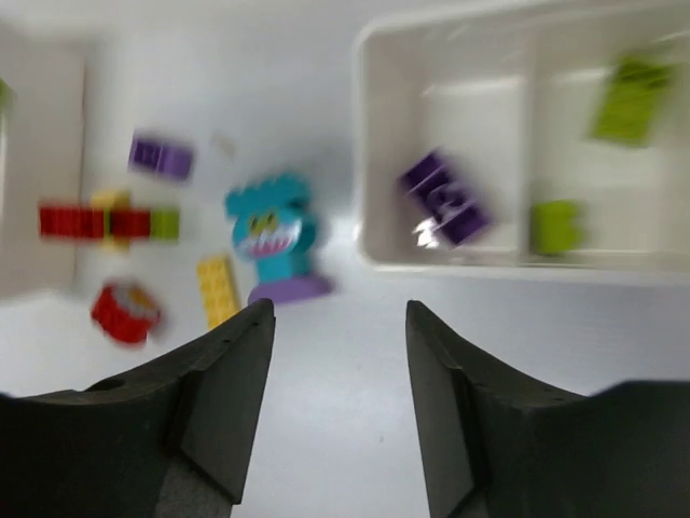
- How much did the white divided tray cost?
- Can't tell from the photo.
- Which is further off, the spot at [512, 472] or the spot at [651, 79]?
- It would be the spot at [651, 79].
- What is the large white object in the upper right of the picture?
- A divided tray or bin.
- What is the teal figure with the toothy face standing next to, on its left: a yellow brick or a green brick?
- A yellow brick.
